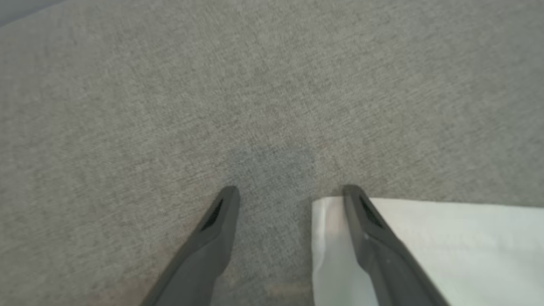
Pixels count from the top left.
point x=69, y=305 camera distance (cm): 9.1
more distant: point x=500, y=65 or point x=201, y=254: point x=500, y=65
distance camera to point x=60, y=206 (cm): 9.8
point x=497, y=185 distance from lens (cm): 9.6
distance camera to point x=488, y=291 (cm): 8.2
3D distance between point x=459, y=68 and point x=497, y=185 (cm): 5.2
point x=459, y=68 depth estimate (cm): 10.8
